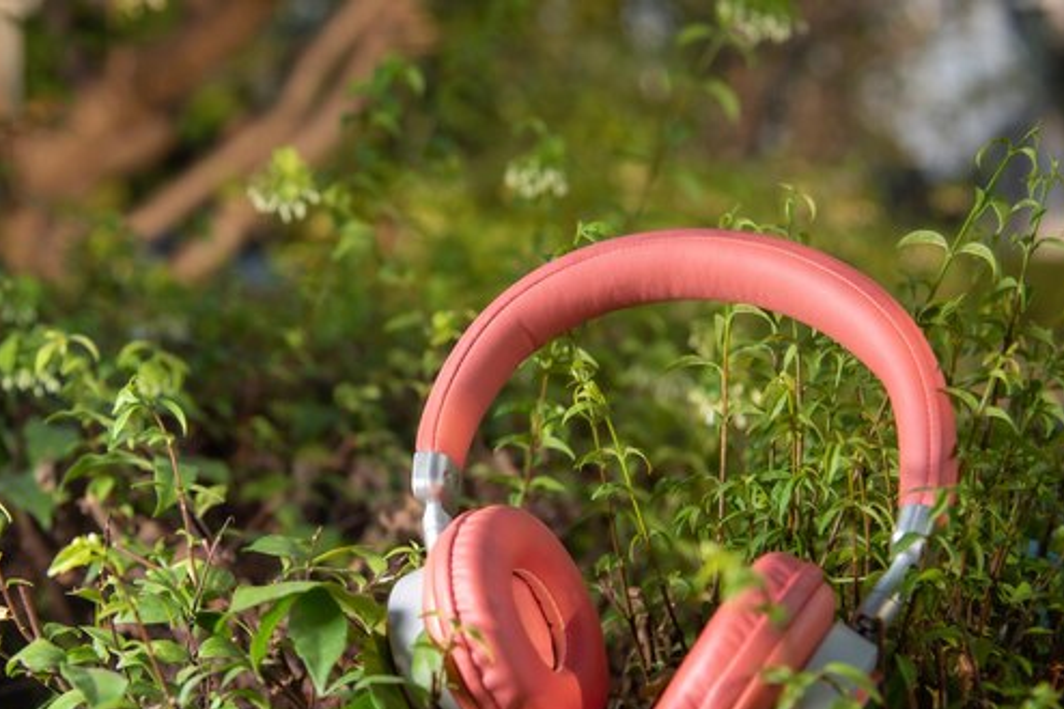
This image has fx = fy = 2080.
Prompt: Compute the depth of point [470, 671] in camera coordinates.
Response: I'd say 62.8 cm.

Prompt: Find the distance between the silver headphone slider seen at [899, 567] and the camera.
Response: The silver headphone slider seen at [899, 567] sits about 62.7 cm away.

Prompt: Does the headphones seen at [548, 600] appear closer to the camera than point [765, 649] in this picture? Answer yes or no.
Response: No.

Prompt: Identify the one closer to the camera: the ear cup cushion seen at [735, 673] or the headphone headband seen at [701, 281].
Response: The ear cup cushion is closer.

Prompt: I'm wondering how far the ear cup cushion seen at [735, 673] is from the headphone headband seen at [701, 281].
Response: Estimated: 15.3 cm.

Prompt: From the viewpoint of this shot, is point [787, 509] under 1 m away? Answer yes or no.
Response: Yes.

